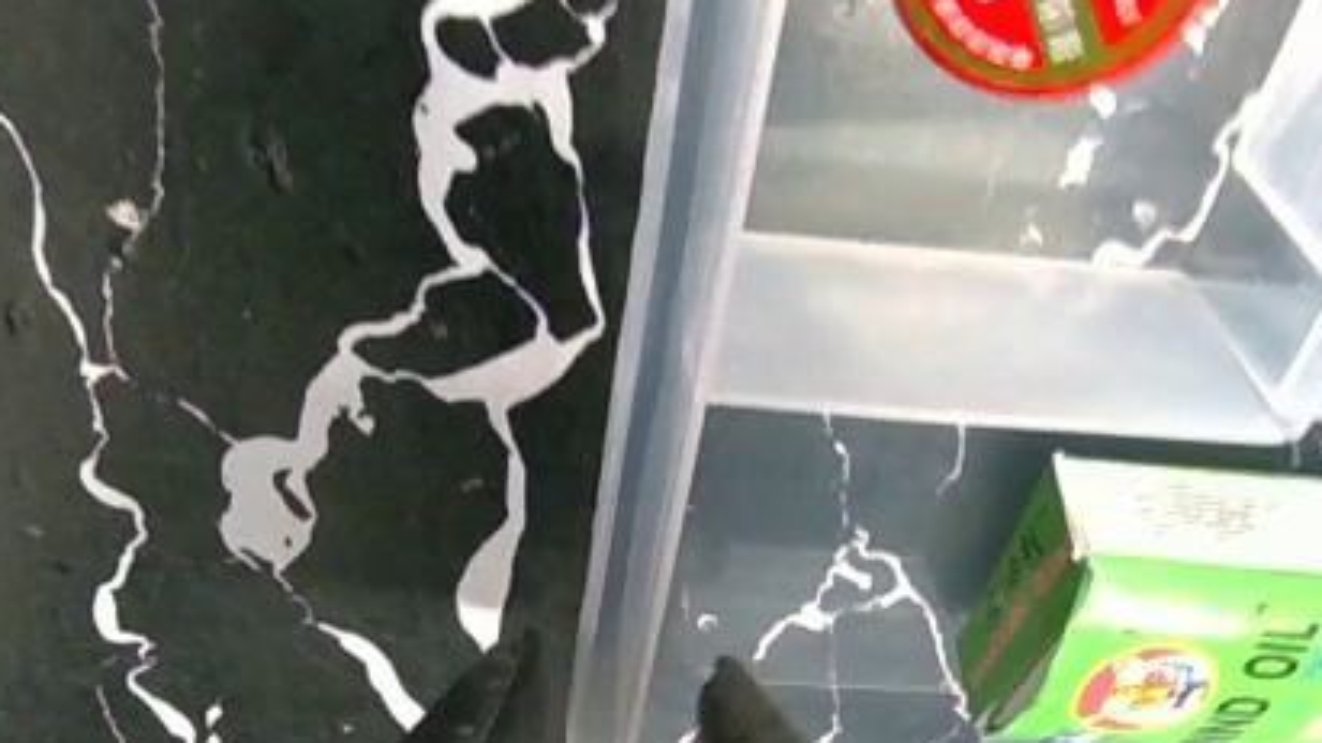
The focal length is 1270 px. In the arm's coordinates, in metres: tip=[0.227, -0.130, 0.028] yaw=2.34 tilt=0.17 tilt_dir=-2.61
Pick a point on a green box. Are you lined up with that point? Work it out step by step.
Green box: pixel (1172, 609)
Going straight down, the gripper lands at: (612, 614)
Offset right in the picture ≈ 0.056 m
Offset up in the picture ≈ 0.021 m
Picture right, in the arm's axes = (cos(yaw), sin(yaw)) = (cos(2.34), sin(2.34)) = (-0.696, 0.718)
Picture up, in the arm's axes = (-sin(yaw), cos(yaw)) = (-0.718, -0.696)
Move = offset right × picture right + offset up × picture up = 0.056 × (-0.696, 0.718) + 0.021 × (-0.718, -0.696) = (-0.054, 0.026) m
Target = tip + move = (0.227, -0.130) + (-0.054, 0.026) = (0.173, -0.104) m
Distance to move = √((-0.054)² + 0.026²) = 0.060 m
Lined up (within 0.02 m)? 0.060 ≥ 0.02, so no
